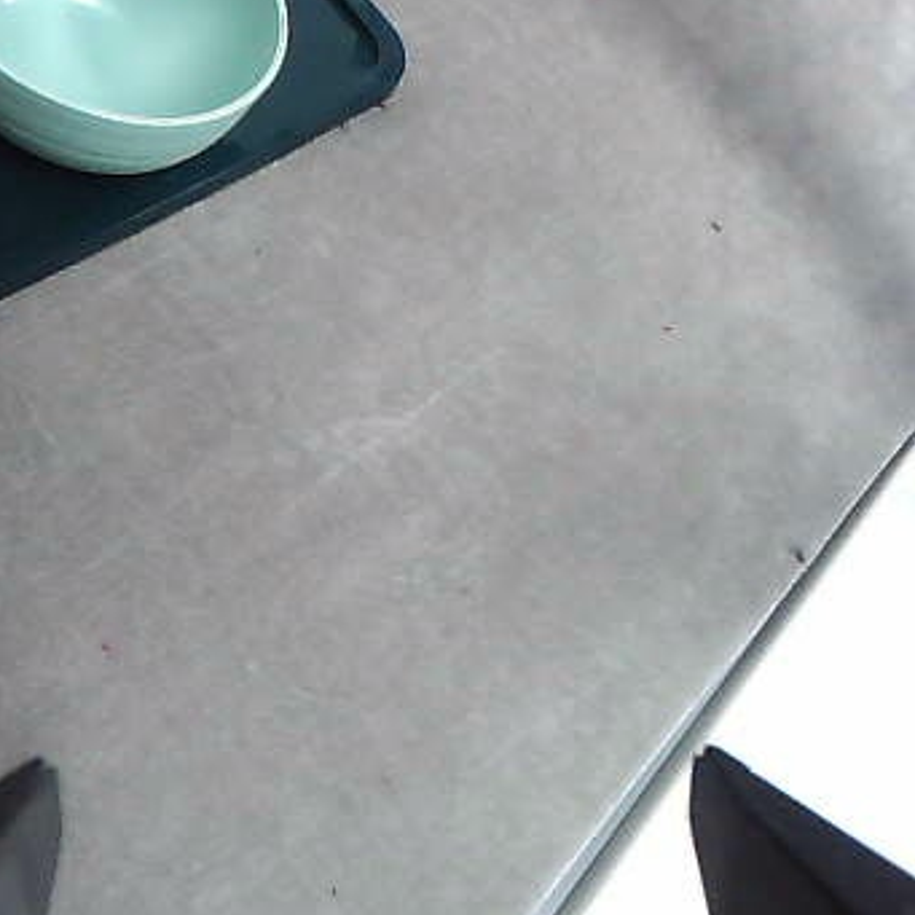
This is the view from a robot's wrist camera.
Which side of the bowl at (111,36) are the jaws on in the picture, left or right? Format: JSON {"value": "right"}
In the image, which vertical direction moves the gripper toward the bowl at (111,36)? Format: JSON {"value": "up"}
